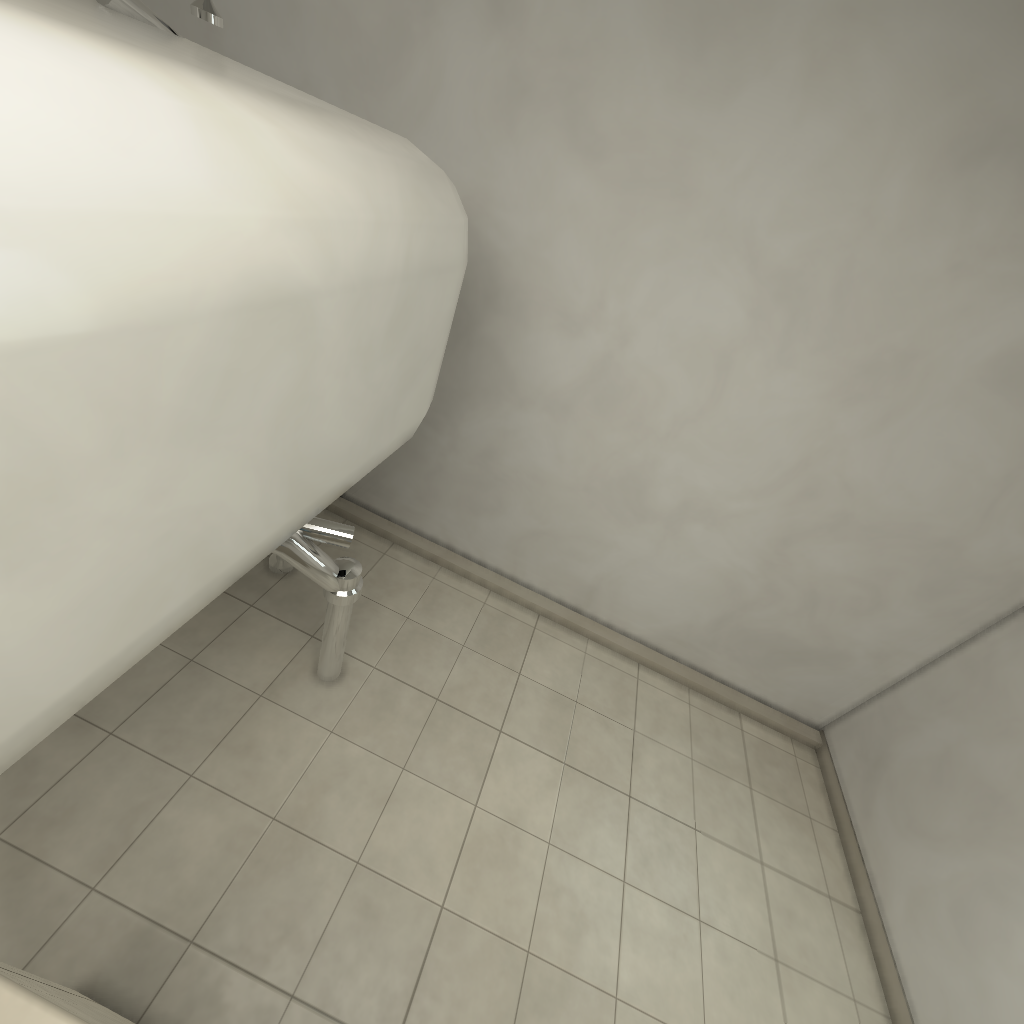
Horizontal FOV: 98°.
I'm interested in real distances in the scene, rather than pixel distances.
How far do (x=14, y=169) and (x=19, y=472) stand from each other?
0.854 feet

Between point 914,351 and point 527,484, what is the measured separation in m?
1.474

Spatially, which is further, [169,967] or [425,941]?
[425,941]

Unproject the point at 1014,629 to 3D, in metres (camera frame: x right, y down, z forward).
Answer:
(2.003, 0.468, 1.763)

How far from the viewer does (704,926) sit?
62.46 inches

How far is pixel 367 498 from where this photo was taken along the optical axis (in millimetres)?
2485

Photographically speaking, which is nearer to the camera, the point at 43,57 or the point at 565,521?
the point at 43,57

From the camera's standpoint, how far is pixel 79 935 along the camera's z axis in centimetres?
111.3

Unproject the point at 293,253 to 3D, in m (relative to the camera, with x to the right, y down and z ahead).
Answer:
(-0.320, -0.378, 0.647)

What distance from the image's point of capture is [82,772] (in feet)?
4.394

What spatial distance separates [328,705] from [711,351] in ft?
6.458

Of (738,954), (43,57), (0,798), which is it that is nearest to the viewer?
(43,57)

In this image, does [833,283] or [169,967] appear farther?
[833,283]

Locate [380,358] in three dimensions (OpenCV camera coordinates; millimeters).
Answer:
(-300, -350, 1009)

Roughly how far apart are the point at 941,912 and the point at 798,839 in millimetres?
463

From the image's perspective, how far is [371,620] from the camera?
205.7 centimetres

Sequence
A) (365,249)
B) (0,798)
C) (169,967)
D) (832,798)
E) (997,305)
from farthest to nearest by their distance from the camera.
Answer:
(832,798), (997,305), (0,798), (169,967), (365,249)

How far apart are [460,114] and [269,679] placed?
2.125 m

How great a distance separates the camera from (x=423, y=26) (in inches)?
54.14

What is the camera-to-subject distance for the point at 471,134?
4.865 feet

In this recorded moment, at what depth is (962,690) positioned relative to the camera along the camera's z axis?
183.9cm

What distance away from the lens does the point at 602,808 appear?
1774mm

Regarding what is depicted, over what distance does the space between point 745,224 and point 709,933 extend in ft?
7.938
